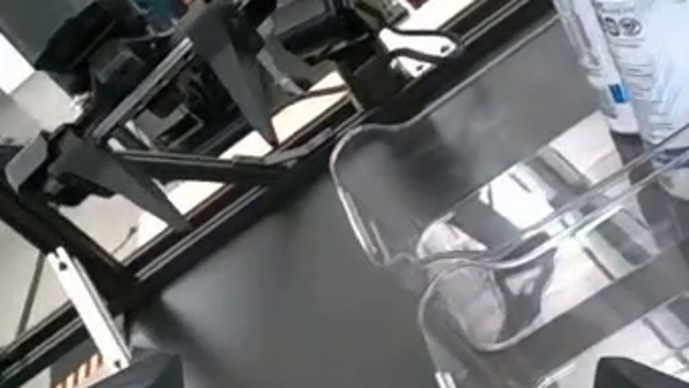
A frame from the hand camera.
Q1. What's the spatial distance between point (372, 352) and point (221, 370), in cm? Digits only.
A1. 15.8

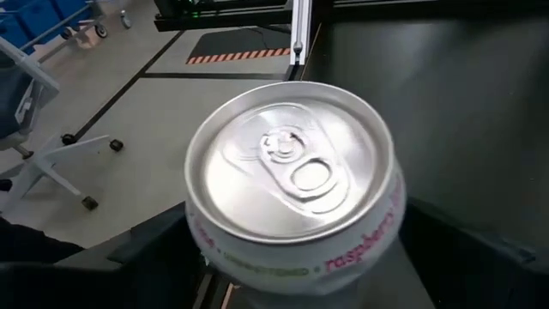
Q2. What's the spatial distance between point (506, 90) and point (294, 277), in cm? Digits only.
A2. 28.3

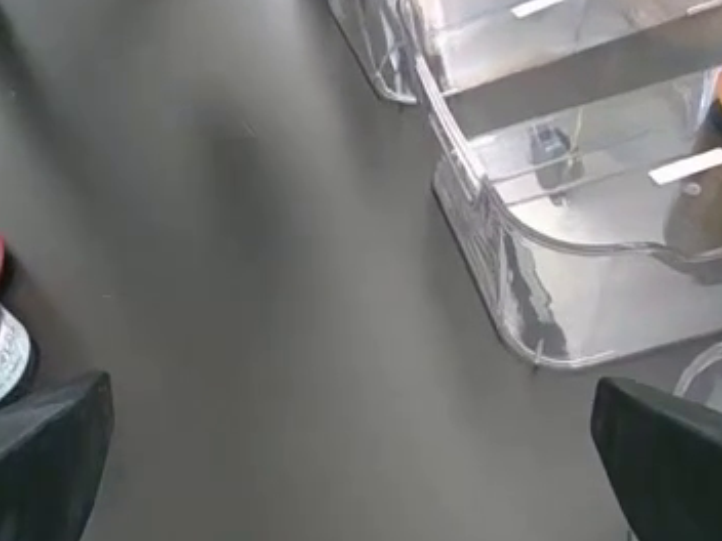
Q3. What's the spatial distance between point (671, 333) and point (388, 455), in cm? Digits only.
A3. 13.1

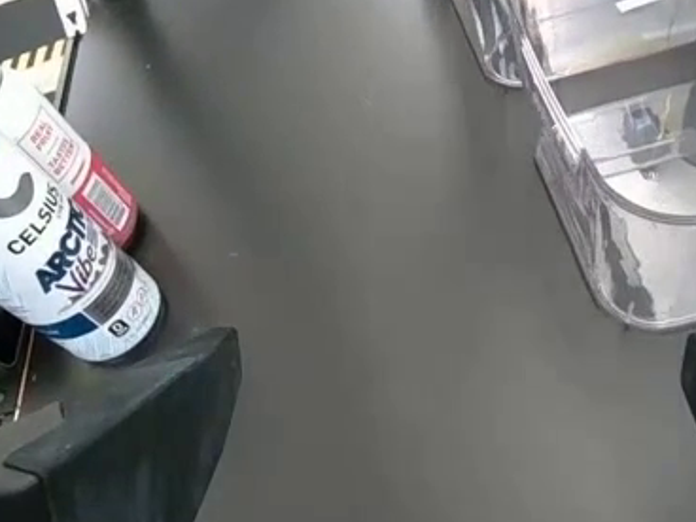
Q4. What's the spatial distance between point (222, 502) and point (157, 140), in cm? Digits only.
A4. 26.2

